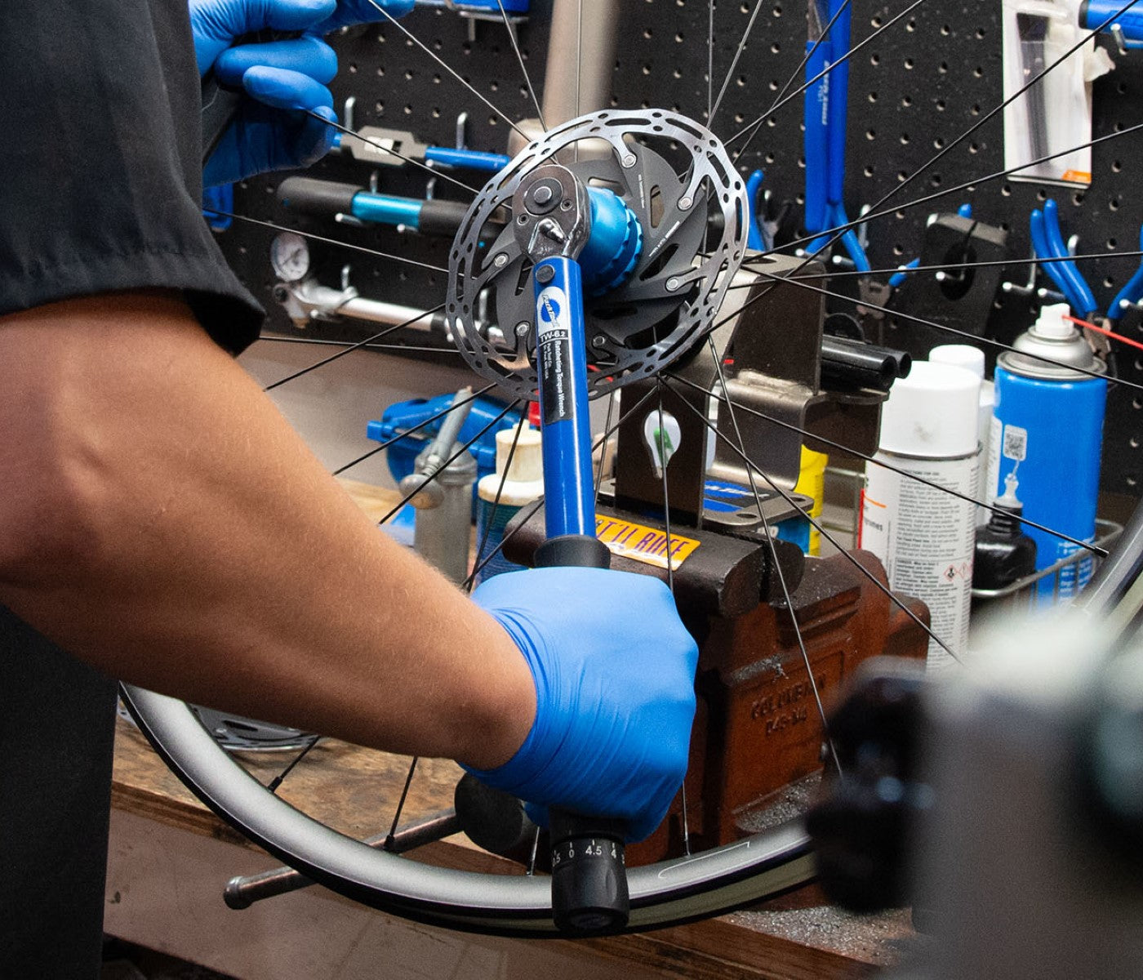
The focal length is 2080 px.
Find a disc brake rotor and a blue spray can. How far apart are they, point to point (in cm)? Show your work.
Disc brake rotor: at (660, 272), depth ≈ 104.7 cm
Blue spray can: at (1051, 440), depth ≈ 128.0 cm
Gap in the image plane ≈ 26.2 cm
Depth gap = 128.0 - 104.7 = 23.3 cm
Total distance = √(gap in the image plane² + depth gap²) = √(26.2² + 23.3²) = 35.1 cm
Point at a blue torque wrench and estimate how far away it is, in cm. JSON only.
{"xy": [569, 507], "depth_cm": 96.3}
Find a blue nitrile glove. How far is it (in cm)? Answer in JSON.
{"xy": [598, 692], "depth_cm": 88.1}
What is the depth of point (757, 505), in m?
1.103
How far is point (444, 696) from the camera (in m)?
0.792
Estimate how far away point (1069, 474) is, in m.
1.283
